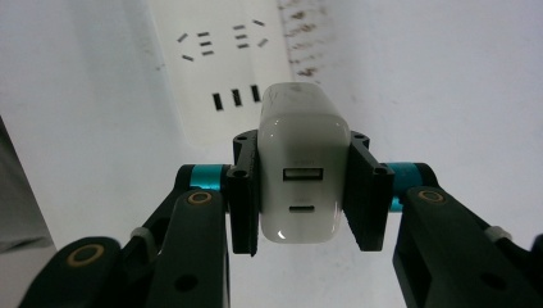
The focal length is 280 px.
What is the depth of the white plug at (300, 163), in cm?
9.8
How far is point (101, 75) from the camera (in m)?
0.213
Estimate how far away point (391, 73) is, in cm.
24.5
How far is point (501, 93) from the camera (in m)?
0.264
